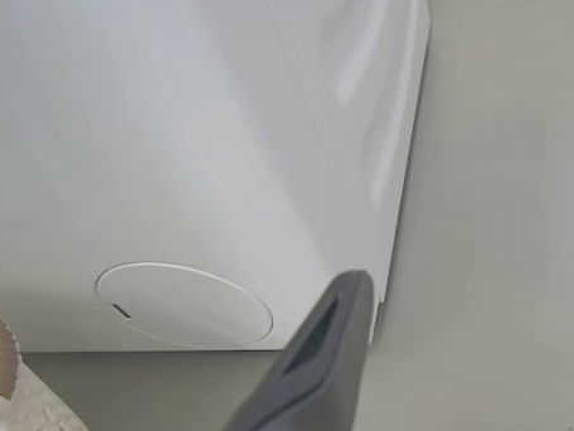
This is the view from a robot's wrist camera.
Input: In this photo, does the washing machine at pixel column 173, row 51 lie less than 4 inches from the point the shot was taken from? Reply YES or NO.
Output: NO
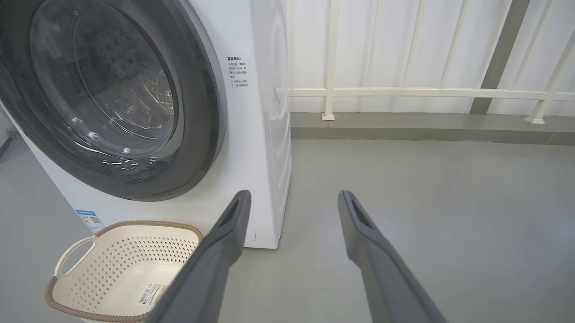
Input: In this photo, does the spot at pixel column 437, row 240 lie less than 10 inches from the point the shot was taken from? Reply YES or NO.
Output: NO
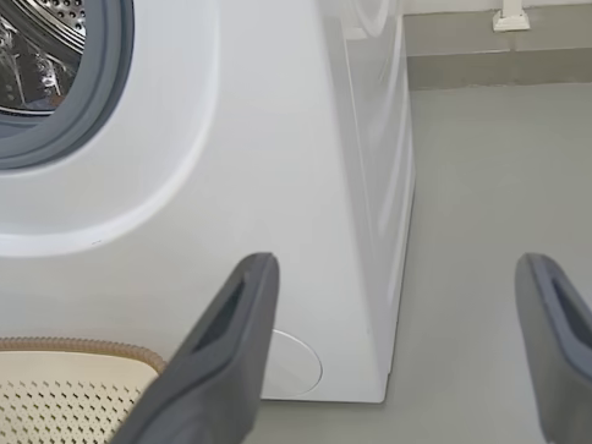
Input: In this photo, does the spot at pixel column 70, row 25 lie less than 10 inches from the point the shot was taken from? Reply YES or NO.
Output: NO
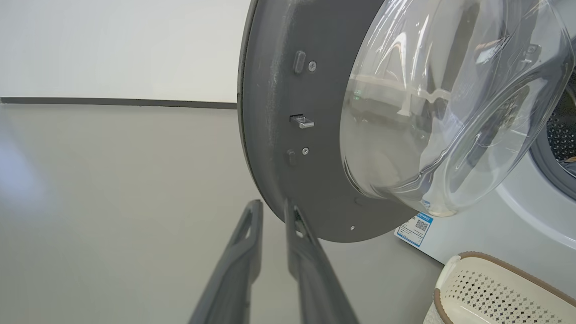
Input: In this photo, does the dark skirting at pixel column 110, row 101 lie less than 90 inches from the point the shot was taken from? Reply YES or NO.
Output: YES
